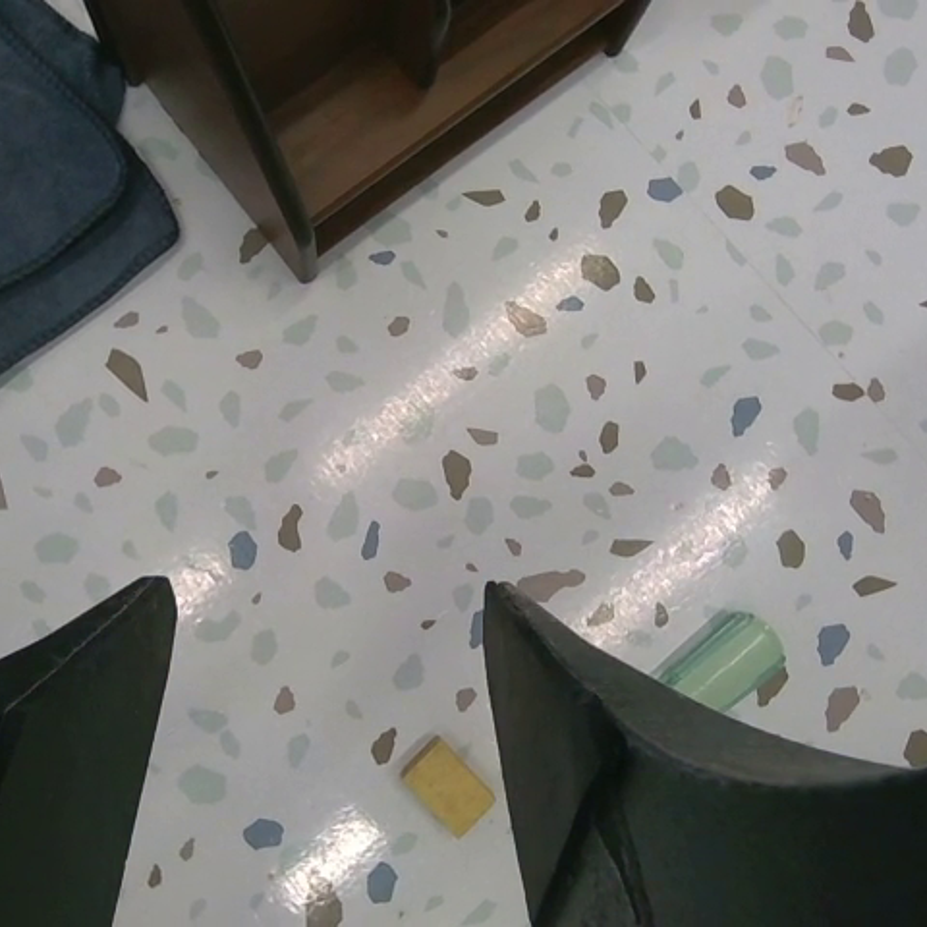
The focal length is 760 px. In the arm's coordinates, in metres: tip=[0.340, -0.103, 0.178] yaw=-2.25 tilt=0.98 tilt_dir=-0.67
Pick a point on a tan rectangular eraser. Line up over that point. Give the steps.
Tan rectangular eraser: pixel (439, 777)
Spot straight below the gripper: (349, 582)
Gap right in the image ≈ 0.036 m
Gap up in the image ≈ -0.076 m
Image right, in the arm's axes = (cos(yaw), sin(yaw)) = (cos(-2.25), sin(-2.25)) = (-0.628, -0.778)
Image up, in the arm's axes = (-sin(yaw), cos(yaw)) = (0.778, -0.628)
Move = gap right × image right + gap up × image up = 0.036 × (-0.628, -0.778) + (-0.076) × (0.778, -0.628) = (-0.082, 0.020) m
Target = tip + move = (0.340, -0.103) + (-0.082, 0.020) = (0.258, -0.083) m
Distance to move = √((-0.082)² + 0.020²) = 0.084 m
Lined up already (within 0.02 m)? 0.084 ≥ 0.02, so no
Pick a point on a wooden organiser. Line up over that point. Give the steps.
Wooden organiser: pixel (323, 105)
Spot straight below the gripper: (349, 582)
Gap right in the image ≈ -0.009 m
Gap up in the image ≈ 0.183 m
Image right, in the arm's axes = (cos(yaw), sin(yaw)) = (cos(-2.25), sin(-2.25)) = (-0.628, -0.778)
Image up, in the arm's axes = (-sin(yaw), cos(yaw)) = (0.778, -0.628)
Move = gap right × image right + gap up × image up = -0.009 × (-0.628, -0.778) + 0.183 × (0.778, -0.628) = (0.148, -0.108) m
Target = tip + move = (0.340, -0.103) + (0.148, -0.108) = (0.488, -0.211) m
Distance to move = √(0.148² + (-0.108)²) = 0.183 m
Lined up already (within 0.02 m)? 0.183 ≥ 0.02, so no
